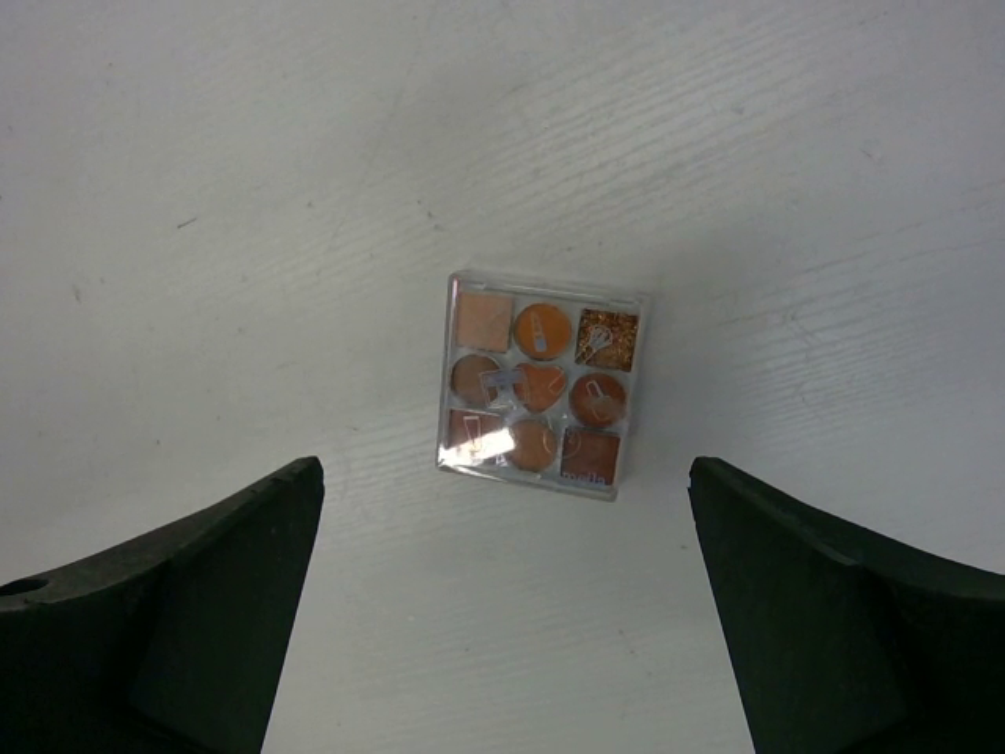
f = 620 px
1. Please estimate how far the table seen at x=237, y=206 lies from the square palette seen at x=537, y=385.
Measured point to point, the table seen at x=237, y=206 and the square palette seen at x=537, y=385 are 0.126 m apart.
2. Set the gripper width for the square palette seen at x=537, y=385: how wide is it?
For the square palette seen at x=537, y=385, the width is 0.065 m.
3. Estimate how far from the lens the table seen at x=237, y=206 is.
The table seen at x=237, y=206 lies at roughly 0.221 m from the camera.
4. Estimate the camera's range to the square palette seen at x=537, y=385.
The distance from the camera to the square palette seen at x=537, y=385 is 0.207 m.
